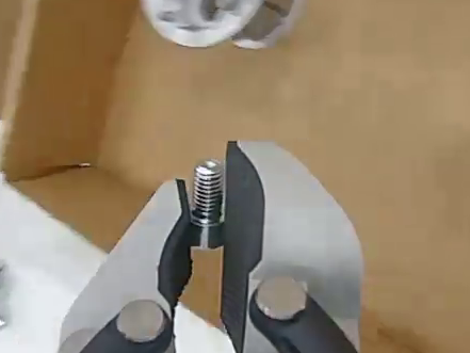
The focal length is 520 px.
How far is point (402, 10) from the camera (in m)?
0.214
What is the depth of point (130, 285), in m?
0.092
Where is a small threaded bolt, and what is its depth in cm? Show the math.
Location: (214, 213)
Opposite edges: (205, 247), (209, 160)
Apparent span = sqrt((209 - 205)^2 + (247 - 160)^2) = 87 px
Real span ≈ 1.9 cm
Distance from the camera = focal length * real span / apparent span = 520 * 1.9 / 87 = 11.4 cm
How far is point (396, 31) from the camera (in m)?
0.216
